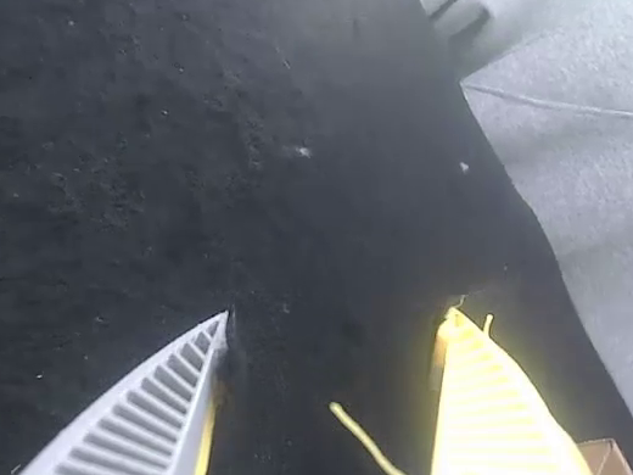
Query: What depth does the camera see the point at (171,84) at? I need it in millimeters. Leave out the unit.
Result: 218
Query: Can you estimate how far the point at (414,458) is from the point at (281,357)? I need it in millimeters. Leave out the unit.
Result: 85
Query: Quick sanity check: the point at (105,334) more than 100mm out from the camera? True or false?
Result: True
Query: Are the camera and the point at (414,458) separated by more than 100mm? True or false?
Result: True
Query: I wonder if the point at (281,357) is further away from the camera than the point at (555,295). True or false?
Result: False
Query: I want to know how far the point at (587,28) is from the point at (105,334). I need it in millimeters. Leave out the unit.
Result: 470
